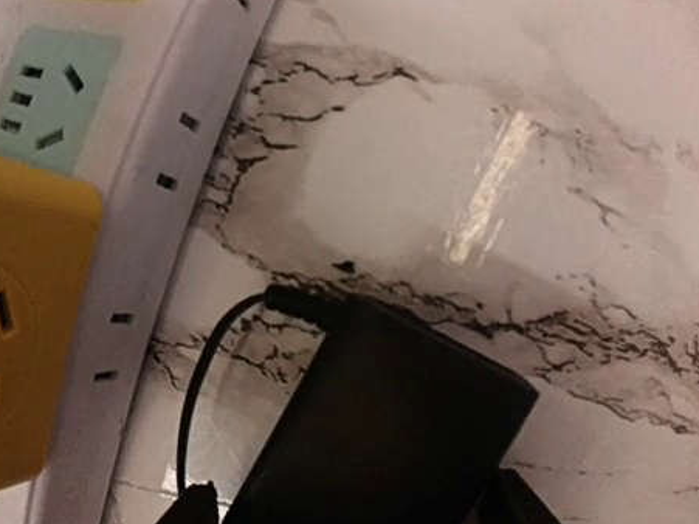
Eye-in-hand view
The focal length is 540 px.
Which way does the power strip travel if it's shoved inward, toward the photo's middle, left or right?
right
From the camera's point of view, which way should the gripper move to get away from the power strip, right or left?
right
